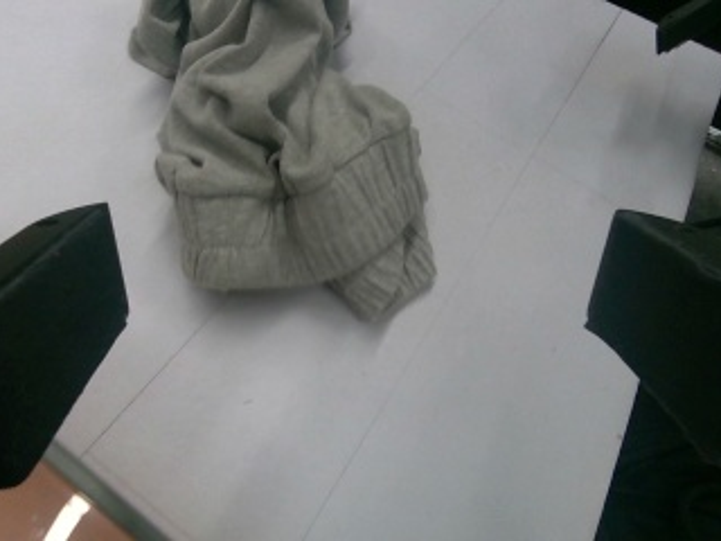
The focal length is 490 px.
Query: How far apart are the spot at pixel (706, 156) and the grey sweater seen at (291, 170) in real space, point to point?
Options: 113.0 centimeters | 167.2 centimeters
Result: 167.2 centimeters
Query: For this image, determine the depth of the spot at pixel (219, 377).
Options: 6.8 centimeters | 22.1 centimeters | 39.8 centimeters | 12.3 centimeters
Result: 22.1 centimeters
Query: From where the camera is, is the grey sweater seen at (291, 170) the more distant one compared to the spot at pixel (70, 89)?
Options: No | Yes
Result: No
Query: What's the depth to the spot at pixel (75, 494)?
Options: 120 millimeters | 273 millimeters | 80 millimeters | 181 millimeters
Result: 181 millimeters
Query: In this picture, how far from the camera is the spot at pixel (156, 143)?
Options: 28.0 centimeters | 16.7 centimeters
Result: 28.0 centimeters
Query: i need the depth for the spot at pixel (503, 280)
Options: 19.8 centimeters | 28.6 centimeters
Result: 28.6 centimeters
